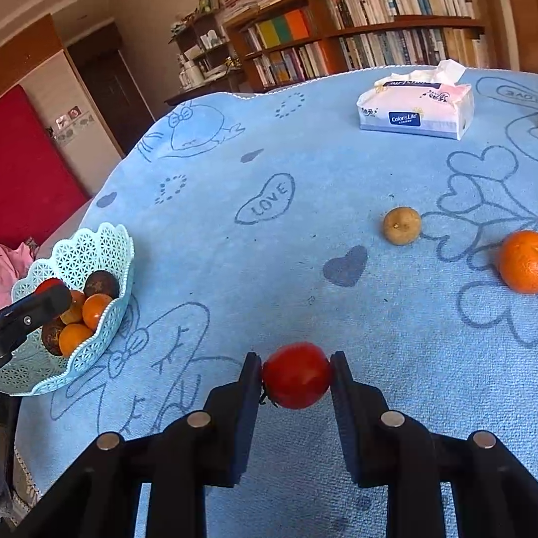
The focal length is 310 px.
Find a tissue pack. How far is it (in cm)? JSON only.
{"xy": [412, 104], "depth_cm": 27.2}
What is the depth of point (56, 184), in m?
2.378
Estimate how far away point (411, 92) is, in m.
0.272
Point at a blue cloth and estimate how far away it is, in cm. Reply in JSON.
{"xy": [252, 207], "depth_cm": 30.1}
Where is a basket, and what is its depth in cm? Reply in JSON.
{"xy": [94, 252], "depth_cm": 30.7}
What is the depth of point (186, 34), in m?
1.943
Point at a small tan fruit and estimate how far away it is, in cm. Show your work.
Position in the image: (401, 223)
Edges: (402, 206), (402, 245)
Size in the image = 245 - 206 = 39 px
Physical size ~ 2.7 cm
Distance = focal length * physical size / size in the image = 310 * 2.7 / 39 = 21.5 cm
